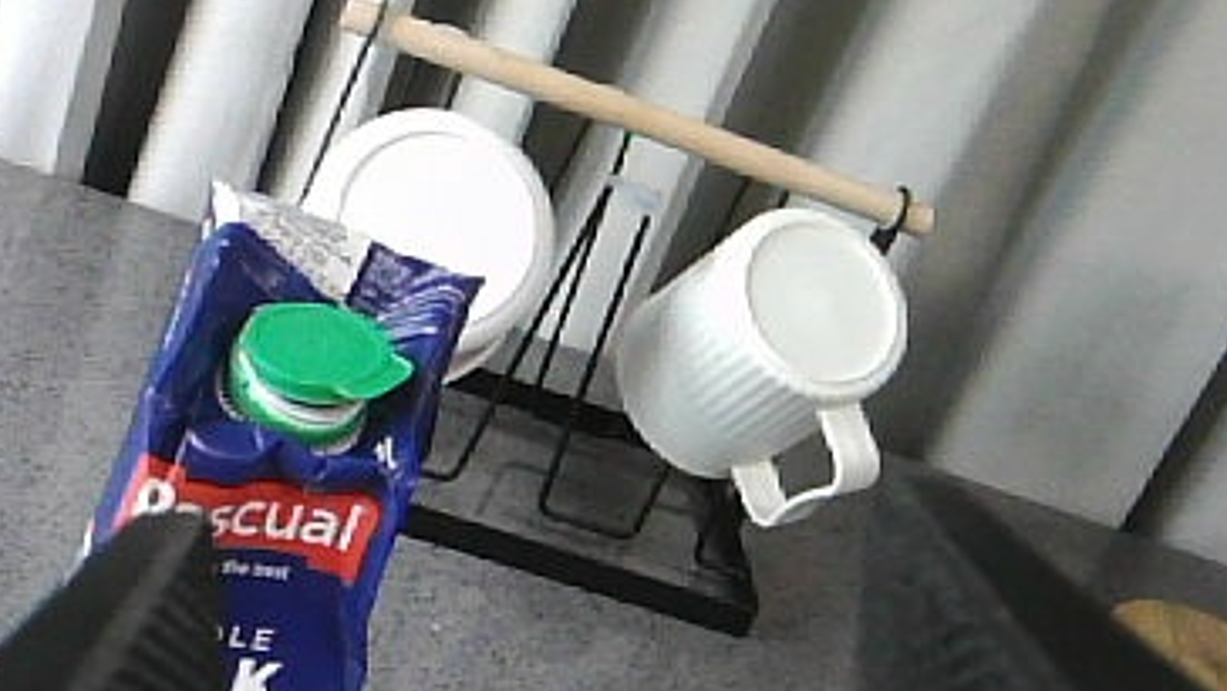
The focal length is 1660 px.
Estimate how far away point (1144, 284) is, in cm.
85.1
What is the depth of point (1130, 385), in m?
0.871
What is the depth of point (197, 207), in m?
0.797
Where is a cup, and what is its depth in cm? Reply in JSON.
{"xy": [760, 355], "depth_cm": 58.6}
